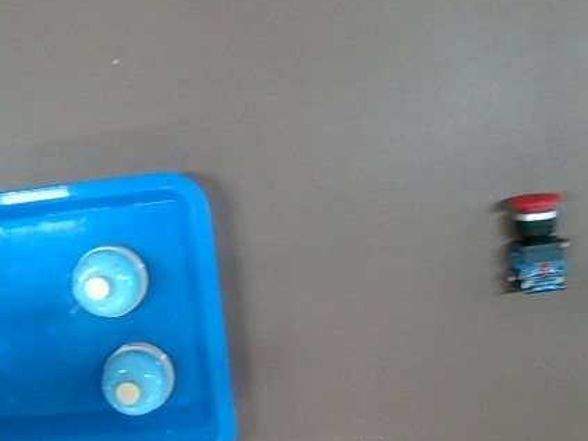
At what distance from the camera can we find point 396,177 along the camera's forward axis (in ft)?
1.556

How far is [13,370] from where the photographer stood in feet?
1.577

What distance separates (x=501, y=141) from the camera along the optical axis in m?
0.473

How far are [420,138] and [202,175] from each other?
0.189 m

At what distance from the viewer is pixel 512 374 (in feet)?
1.598

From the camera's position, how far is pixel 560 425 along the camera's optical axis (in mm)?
491

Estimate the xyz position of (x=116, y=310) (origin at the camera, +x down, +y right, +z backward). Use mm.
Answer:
(78, -153, -447)

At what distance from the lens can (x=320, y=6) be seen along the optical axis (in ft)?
1.526

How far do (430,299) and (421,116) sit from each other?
0.157 meters

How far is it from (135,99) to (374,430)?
367mm

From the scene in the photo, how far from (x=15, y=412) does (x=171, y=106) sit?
32.8 cm

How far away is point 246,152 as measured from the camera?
0.472 metres

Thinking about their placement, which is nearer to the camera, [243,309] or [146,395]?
[146,395]

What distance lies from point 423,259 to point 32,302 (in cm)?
35.8

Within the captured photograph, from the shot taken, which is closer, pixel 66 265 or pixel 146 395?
pixel 146 395

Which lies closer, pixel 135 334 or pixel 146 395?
pixel 146 395

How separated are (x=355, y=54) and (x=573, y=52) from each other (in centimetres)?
17.4

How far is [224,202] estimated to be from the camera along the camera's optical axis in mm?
475

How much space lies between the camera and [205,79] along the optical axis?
0.468 m

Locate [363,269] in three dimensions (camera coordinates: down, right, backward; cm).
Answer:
(4.3, 6.0, -47.9)

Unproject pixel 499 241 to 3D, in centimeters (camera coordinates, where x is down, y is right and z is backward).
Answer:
(1.9, 17.4, -47.9)
